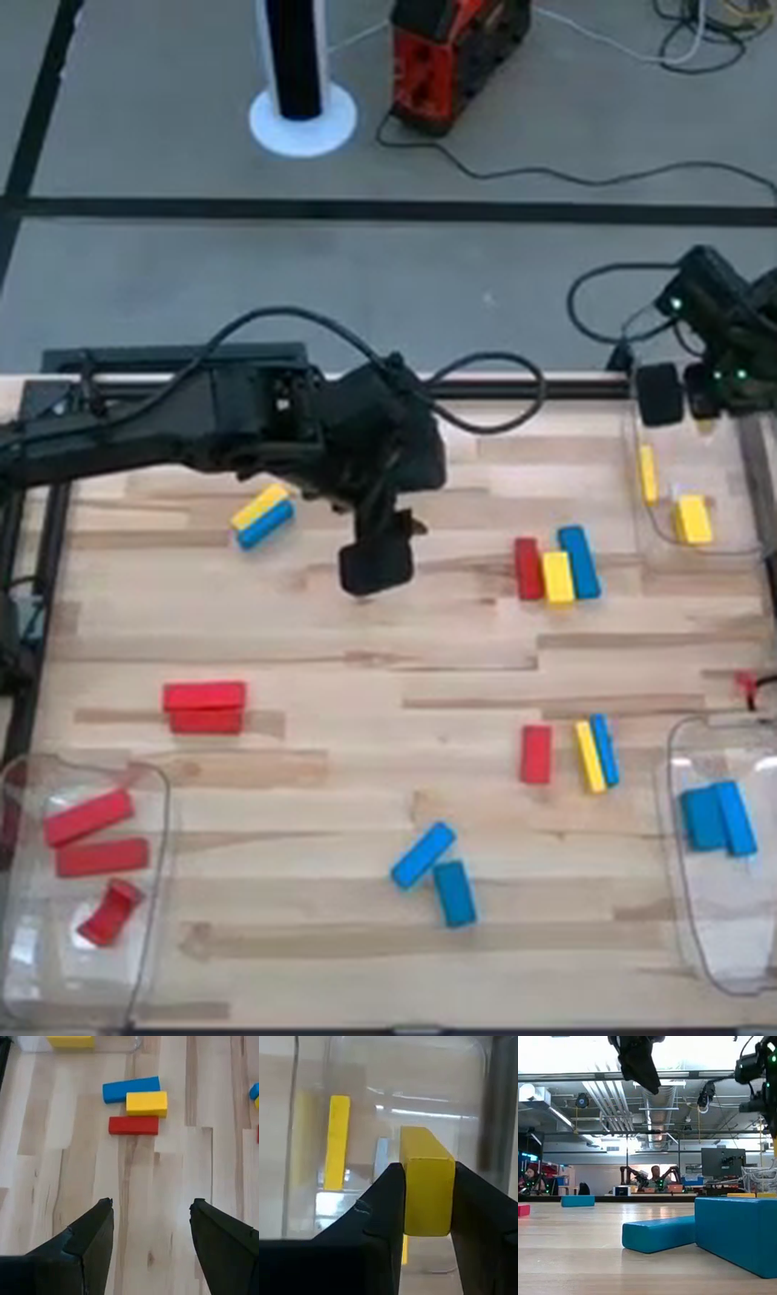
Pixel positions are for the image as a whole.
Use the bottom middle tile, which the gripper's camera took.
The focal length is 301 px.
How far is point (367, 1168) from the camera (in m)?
0.270
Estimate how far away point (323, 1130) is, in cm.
26.5
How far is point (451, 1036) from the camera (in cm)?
27.9
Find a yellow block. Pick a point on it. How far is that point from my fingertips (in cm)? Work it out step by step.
Where the fingertips would meet: pixel (431, 1177), depth ≈ 10.9 cm
Yellow block: pixel (427, 1180), depth ≈ 9.0 cm
Ahead = object depth - fingertip depth = 9.0 - 10.9 = -1.9 cm
Right of the fingertips ≈ -0.3 cm
Down from the fingertips ≈ -0.2 cm
Straight-line distance = √(ahead² + right² + down²) = √((-1.9)² + (-0.3)² + (-0.2)²) = 1.9 cm
